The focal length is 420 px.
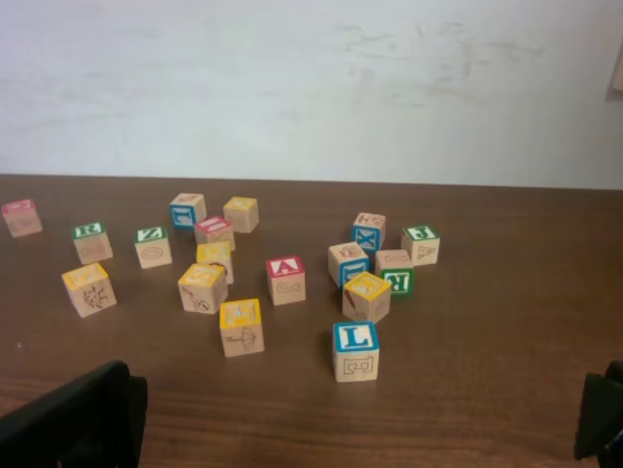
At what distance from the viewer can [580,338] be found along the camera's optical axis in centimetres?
33.3

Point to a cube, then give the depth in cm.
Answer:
(286, 276), 37.3 cm

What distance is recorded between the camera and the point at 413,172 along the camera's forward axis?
613mm

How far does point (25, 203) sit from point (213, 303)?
295 millimetres

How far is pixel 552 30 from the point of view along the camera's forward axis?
498 millimetres

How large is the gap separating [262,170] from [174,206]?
170 millimetres

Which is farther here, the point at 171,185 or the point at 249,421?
the point at 171,185

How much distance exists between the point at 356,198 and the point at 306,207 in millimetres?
72

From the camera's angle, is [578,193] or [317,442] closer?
[317,442]

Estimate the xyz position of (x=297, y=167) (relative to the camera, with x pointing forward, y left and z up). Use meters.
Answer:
(0.626, 0.019, 0.099)

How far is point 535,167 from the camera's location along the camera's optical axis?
59.1 cm

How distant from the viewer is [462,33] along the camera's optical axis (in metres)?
0.51

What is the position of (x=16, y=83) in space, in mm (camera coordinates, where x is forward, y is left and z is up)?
(604, 406, 207)

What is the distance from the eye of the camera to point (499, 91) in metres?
0.54

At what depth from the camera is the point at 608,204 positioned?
54.8 centimetres

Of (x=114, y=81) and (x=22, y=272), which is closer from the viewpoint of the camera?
(x=22, y=272)

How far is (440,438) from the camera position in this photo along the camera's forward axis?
10.32 inches

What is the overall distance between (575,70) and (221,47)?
1.508ft
